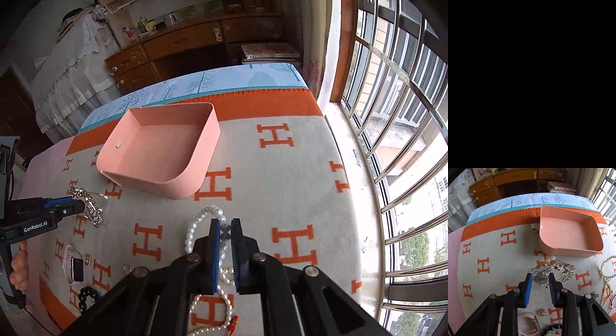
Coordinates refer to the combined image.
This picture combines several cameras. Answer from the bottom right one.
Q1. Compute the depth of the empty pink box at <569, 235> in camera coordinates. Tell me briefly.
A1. Depth: 209 mm.

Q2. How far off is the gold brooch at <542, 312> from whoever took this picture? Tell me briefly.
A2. Around 143 mm.

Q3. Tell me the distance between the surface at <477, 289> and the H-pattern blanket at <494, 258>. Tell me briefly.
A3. approx 106 mm

